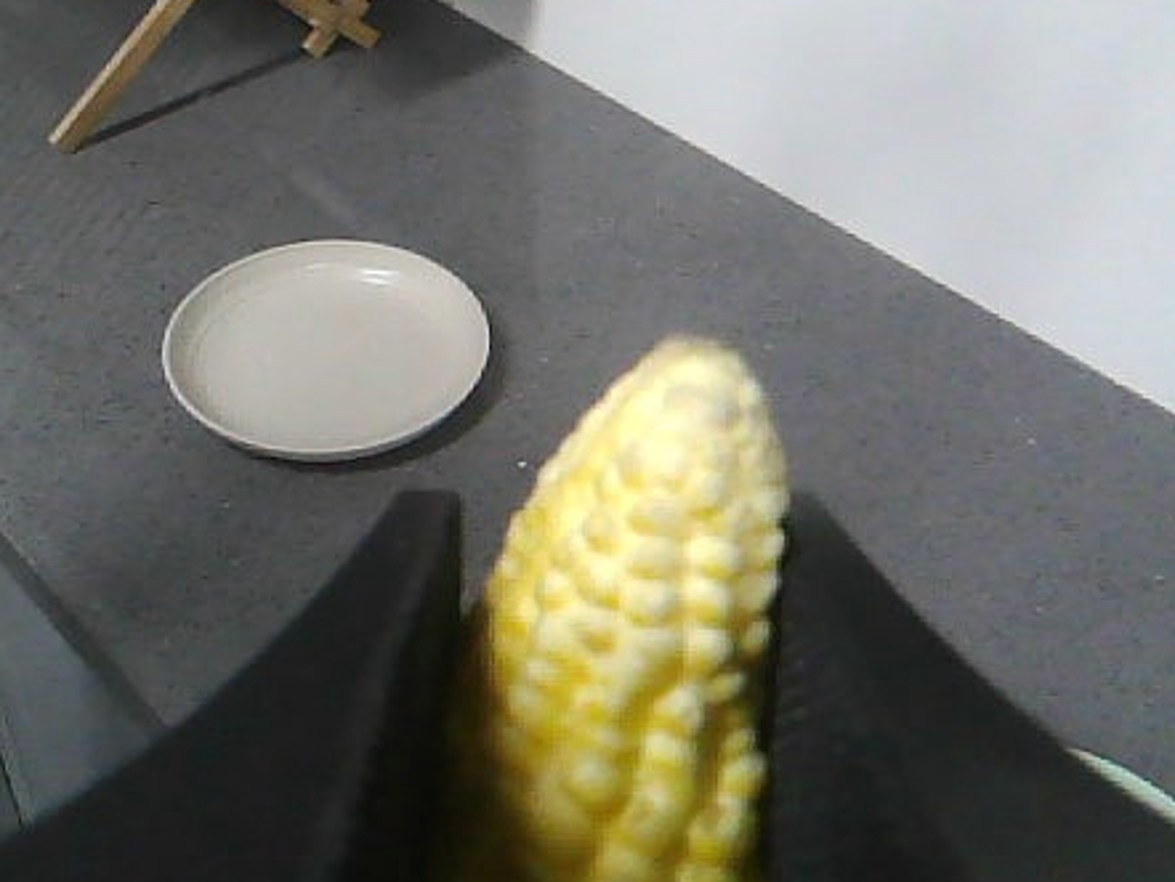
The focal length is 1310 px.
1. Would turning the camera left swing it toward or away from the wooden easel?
toward
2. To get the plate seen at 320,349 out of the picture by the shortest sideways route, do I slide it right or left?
left
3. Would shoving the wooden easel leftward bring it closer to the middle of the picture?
no
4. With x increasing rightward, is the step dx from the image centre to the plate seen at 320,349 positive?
no
